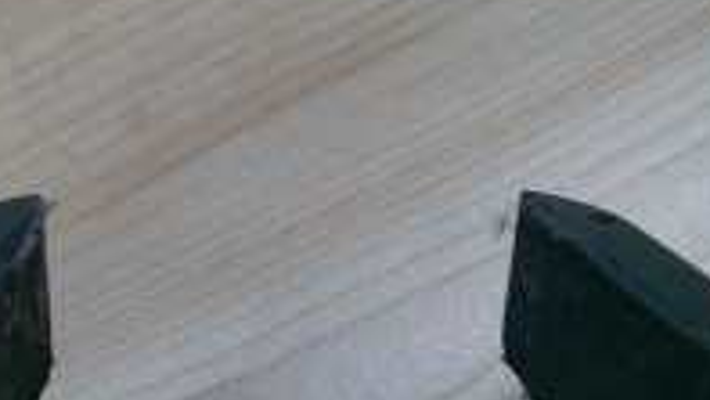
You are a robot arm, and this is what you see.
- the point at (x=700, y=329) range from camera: 75 mm.
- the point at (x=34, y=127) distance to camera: 167 mm.
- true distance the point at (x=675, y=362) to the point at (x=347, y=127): 95 mm.
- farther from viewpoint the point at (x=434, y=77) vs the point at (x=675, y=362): The point at (x=434, y=77).
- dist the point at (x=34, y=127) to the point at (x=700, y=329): 140 mm.
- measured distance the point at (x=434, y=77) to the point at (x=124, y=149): 67 mm.
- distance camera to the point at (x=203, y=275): 149 mm.
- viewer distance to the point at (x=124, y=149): 163 mm.
